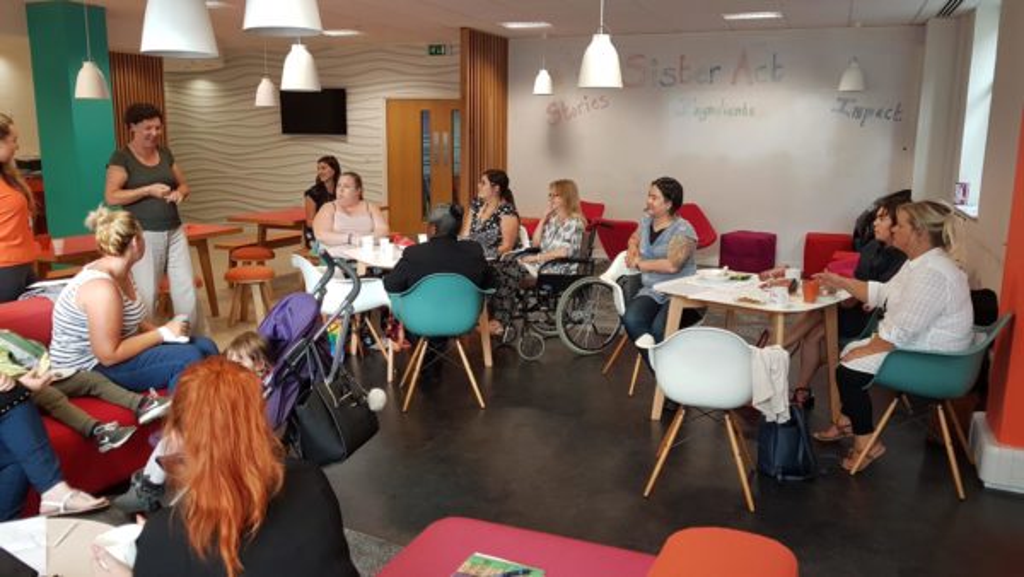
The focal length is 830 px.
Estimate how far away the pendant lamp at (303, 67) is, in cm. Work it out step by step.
Edges: (300, 43), (300, 91)
Actual size ≈ 35.9 cm
Apparent size = 91 - 43 = 48 px
Distance = focal length × actual size / apparent size = 830 × 35.9 / 48 = 620.8 cm
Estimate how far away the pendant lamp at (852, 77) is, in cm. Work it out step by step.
Edges: (853, 57), (853, 92)
Actual size ≈ 36.7 cm
Apparent size = 92 - 57 = 35 px
Distance = focal length × actual size / apparent size = 830 × 36.7 / 35 = 870.3 cm
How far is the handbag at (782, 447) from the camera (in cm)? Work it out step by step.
Edges: (792, 404), (792, 480)
Actual size ≈ 35.2 cm
Apparent size = 480 - 404 = 76 px
Distance = focal length × actual size / apparent size = 830 × 35.2 / 76 = 384.4 cm
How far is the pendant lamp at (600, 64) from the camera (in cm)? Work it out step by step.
Edges: (600, 33), (600, 88)
Actual size ≈ 36.1 cm
Apparent size = 88 - 33 = 55 px
Distance = focal length × actual size / apparent size = 830 × 36.1 / 55 = 544.8 cm
